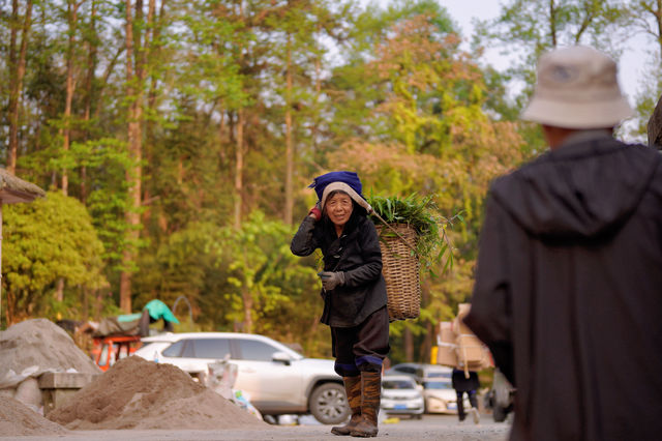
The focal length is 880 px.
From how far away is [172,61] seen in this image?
3400 cm

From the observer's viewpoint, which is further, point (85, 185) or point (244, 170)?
point (244, 170)

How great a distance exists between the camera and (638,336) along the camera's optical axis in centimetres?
245

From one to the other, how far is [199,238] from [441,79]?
38.6 feet

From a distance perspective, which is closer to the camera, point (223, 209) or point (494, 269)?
point (494, 269)

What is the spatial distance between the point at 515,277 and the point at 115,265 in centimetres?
3132

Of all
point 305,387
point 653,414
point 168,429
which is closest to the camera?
point 653,414

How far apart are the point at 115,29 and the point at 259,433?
30545 millimetres

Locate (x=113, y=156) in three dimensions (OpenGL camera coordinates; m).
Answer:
(-7.51, 2.19, -30.50)

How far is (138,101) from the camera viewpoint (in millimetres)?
33031

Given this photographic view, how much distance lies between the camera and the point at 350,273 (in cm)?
609

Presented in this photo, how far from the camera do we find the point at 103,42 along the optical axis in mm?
35469

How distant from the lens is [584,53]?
2.65 metres

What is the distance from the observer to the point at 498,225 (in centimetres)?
260

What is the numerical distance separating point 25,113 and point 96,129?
11.4 feet

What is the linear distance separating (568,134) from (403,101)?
3106 centimetres

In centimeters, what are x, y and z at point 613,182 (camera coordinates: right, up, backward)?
(81, 11, -253)

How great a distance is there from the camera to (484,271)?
257 centimetres

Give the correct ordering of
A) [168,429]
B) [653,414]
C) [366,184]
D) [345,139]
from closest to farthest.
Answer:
[653,414], [168,429], [366,184], [345,139]

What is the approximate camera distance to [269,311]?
3906cm

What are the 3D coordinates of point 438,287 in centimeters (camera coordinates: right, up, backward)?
(416, -259, -3434)

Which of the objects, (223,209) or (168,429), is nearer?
(168,429)

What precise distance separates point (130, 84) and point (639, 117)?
18.3m
